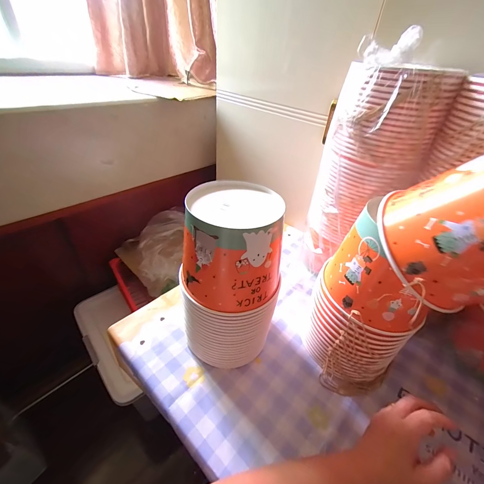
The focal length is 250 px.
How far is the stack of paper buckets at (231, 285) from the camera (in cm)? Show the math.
Opposite edges: (235, 180), (223, 368)
Physical span ~ 30.0 cm
Span in pixels = sqrt((235 - 223)**2 + (368 - 180)**2) = 188 px
Depth = focal length * physical span / span in pixels = 250 * 30.0 / 188 = 39.9 cm
